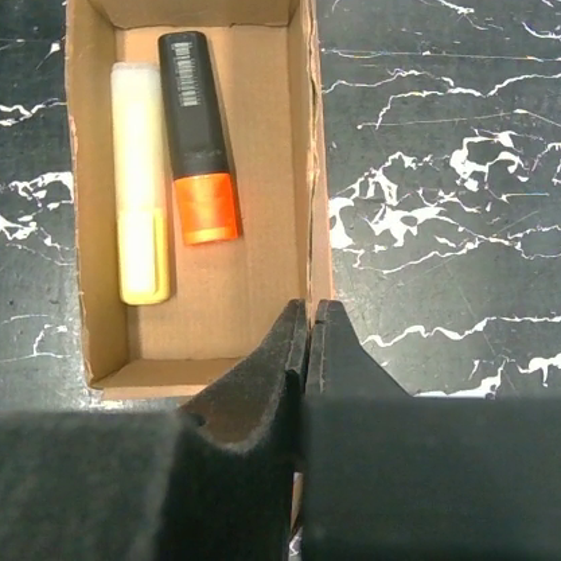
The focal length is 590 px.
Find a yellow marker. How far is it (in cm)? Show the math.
Pixel: (139, 109)
Edge pixels: (136, 63), (145, 303)
Span in pixels = √((145 - 136)² + (303 - 63)²) = 240 px
True span ≈ 11.7 cm
Distance from the camera = focal length · true span / span in pixels = 590 · 11.7 / 240 = 28.8 cm
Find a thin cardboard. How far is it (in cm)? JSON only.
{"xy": [159, 349], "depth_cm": 29.2}
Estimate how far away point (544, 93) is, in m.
0.338
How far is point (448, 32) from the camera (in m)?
0.334
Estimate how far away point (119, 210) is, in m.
0.282
